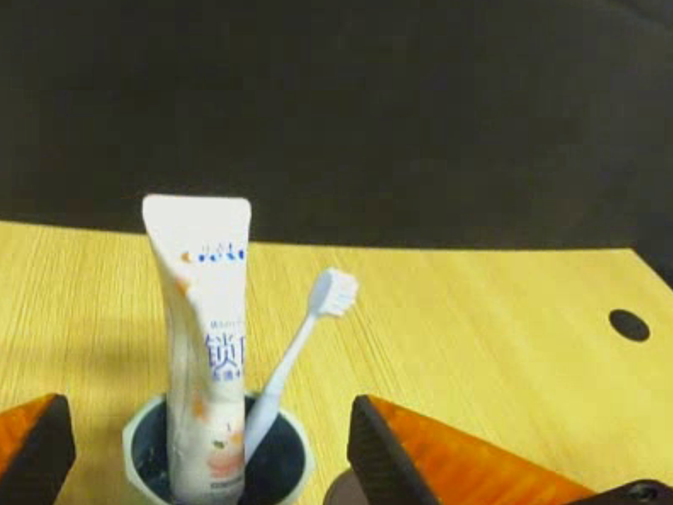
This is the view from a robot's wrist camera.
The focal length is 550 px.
The vector from the spot at pixel (464, 158) to the toothpaste located at (203, 329) has a length of 33.9 centimetres.
The toothpaste located at (203, 329) lies at roughly 17.5 centimetres from the camera.
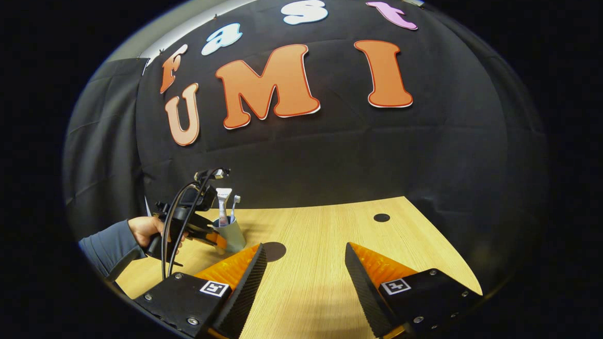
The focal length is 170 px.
The vector from the spot at pixel (377, 165) to the spot at pixel (389, 89) has a length of 29.8 centimetres.
The spot at pixel (389, 89) lies at roughly 41.7 centimetres from the camera.
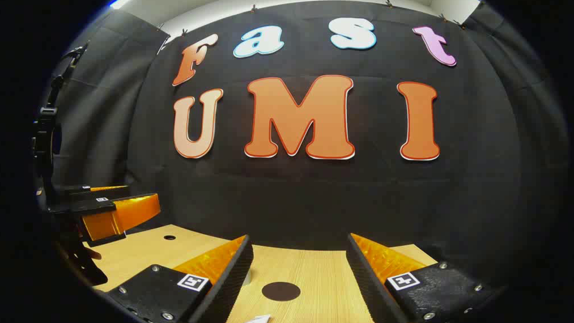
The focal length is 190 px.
The vector from the spot at pixel (440, 139) to the coaster located at (280, 292) has a length of 70.5 centimetres.
The coaster located at (280, 292) lies at roughly 33.3 centimetres from the camera.
